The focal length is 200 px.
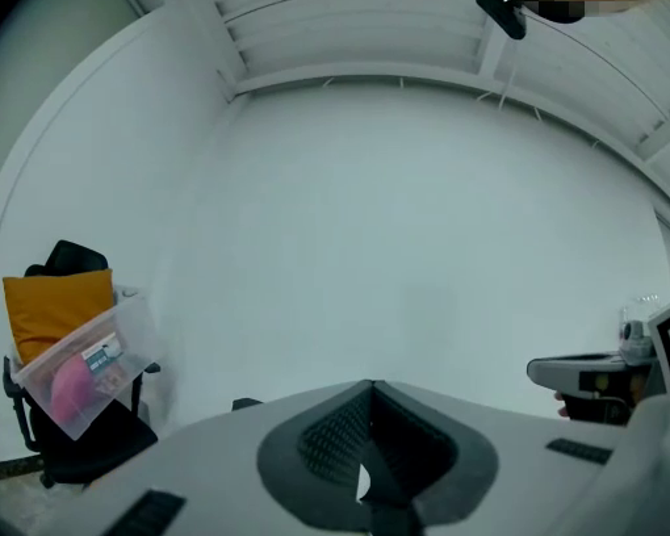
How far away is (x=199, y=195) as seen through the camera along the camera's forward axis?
1122mm

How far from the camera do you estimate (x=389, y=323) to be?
70.2cm

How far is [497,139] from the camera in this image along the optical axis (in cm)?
85.3

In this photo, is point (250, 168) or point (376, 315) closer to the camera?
point (376, 315)

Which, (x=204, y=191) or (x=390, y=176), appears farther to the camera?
(x=204, y=191)

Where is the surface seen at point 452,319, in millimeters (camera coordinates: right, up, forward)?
(445, -195, 653)

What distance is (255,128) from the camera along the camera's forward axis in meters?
1.226

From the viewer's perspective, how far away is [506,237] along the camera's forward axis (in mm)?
690

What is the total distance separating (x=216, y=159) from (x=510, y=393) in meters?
2.060

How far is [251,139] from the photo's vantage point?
1184mm

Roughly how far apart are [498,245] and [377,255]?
0.546 metres

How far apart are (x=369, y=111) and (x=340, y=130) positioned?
0.265 metres

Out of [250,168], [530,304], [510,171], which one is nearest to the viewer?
[530,304]

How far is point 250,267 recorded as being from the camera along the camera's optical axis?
0.894 m

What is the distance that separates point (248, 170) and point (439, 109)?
124.0cm

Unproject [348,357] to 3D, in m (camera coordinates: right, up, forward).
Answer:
(0.046, -0.339, 0.698)

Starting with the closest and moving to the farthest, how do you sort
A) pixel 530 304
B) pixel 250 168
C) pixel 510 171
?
pixel 530 304
pixel 510 171
pixel 250 168

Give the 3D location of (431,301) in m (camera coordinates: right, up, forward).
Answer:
(0.368, -0.126, 0.691)

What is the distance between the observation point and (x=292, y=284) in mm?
828

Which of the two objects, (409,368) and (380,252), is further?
(380,252)

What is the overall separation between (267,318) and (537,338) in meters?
1.160

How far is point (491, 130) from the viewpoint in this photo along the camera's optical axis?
2.887 ft

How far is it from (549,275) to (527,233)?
0.227 metres
